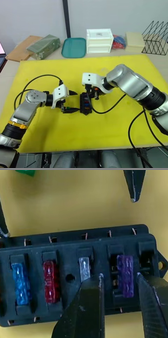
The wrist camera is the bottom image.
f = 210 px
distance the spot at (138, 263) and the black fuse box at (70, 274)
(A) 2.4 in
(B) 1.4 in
B
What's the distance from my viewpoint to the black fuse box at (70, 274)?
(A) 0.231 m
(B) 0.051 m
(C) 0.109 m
C
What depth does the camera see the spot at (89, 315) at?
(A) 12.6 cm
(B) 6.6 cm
B
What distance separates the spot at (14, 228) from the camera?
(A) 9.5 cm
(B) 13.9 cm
B
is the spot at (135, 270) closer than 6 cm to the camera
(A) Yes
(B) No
B
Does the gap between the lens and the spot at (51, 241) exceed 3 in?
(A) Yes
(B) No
A
